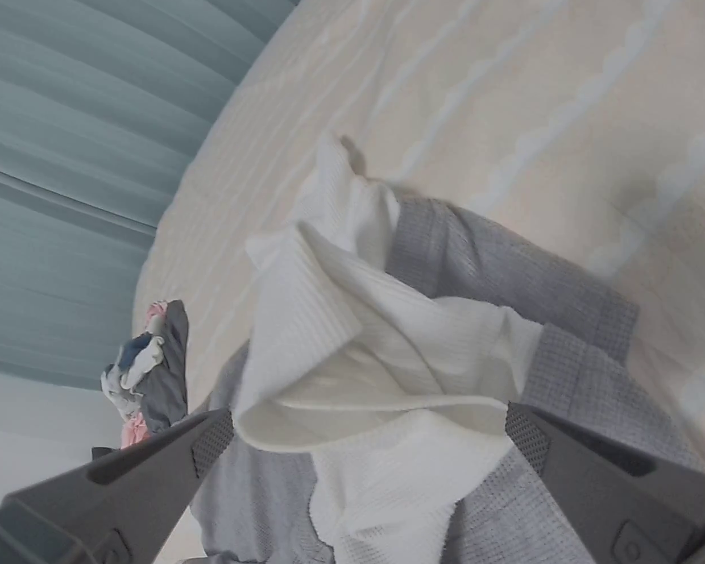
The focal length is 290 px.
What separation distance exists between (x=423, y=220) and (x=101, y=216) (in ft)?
5.29

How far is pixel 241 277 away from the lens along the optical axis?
0.39 metres

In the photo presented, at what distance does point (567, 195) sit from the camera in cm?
13.1

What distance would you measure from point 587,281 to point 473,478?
0.347ft

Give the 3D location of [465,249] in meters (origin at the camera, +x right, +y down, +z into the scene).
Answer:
(0.064, -0.018, 0.157)

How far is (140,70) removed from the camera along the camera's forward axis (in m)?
0.86

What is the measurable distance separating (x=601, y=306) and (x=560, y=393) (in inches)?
1.76

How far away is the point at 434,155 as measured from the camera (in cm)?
19.8

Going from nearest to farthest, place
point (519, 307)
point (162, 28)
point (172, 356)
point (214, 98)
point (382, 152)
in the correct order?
1. point (519, 307)
2. point (382, 152)
3. point (172, 356)
4. point (162, 28)
5. point (214, 98)

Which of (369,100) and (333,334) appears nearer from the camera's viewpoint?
(333,334)

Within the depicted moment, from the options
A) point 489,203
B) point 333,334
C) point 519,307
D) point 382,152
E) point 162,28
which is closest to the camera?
point 333,334

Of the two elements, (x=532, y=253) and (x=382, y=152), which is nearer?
(x=532, y=253)

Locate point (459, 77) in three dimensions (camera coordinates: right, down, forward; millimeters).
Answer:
(83, -159, 190)

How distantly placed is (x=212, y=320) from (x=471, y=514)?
435 mm

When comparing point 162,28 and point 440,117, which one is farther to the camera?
point 162,28

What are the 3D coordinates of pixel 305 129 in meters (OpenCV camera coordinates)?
(-0.065, -0.205, 0.368)

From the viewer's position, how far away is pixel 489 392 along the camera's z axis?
0.13m

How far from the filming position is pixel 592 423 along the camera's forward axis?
9.8 cm

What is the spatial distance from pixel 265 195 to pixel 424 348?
1.144ft

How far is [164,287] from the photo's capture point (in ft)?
2.62

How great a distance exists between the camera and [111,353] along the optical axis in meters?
1.65

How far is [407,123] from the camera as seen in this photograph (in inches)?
8.78

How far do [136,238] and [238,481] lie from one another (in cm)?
149.0
